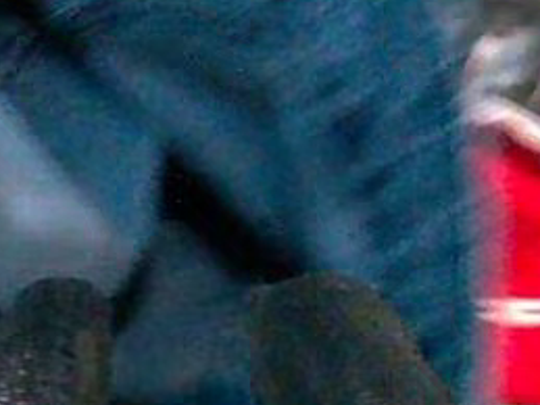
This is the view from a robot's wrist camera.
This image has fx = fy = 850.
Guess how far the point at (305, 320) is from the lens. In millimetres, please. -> 83mm
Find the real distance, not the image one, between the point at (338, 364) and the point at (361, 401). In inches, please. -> 0.2in
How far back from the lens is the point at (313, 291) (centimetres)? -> 8.7cm
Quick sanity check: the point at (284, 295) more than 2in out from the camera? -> yes
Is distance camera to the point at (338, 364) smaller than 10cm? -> yes
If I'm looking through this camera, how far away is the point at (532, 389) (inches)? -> 13.3in
